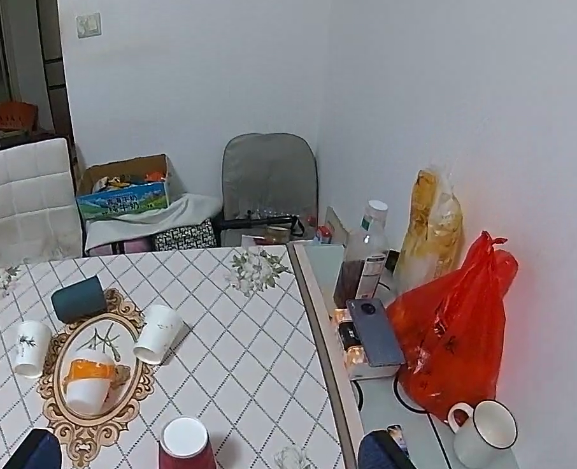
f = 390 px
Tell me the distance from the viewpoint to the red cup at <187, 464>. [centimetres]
41.3
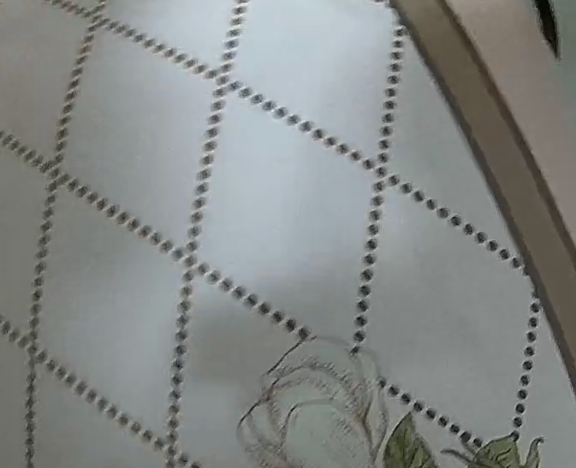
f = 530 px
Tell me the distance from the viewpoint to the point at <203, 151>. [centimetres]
17.5
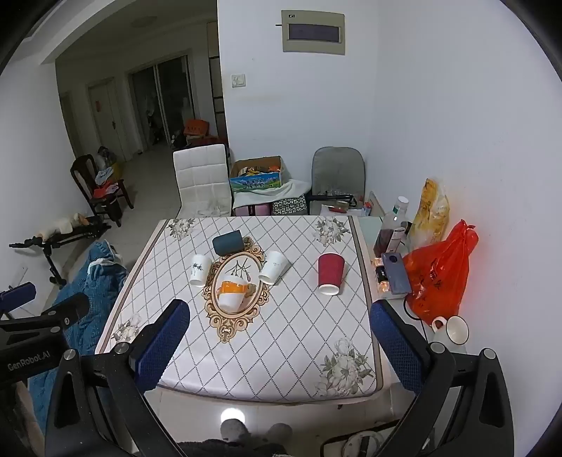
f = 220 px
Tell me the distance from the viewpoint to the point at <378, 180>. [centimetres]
126.4
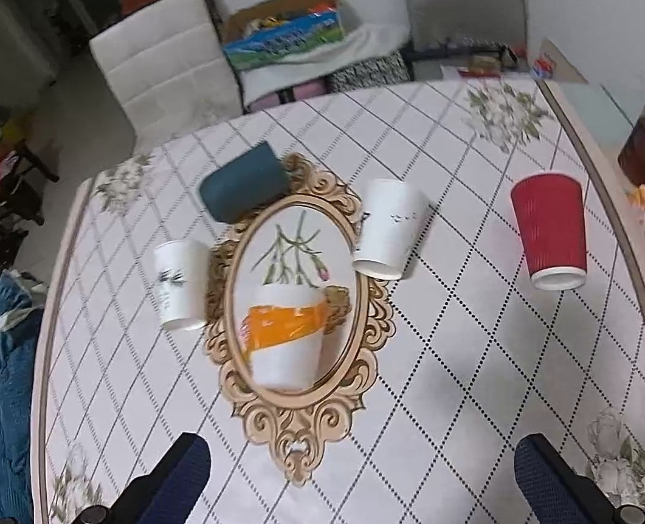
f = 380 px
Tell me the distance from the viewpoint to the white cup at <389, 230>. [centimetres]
36.6
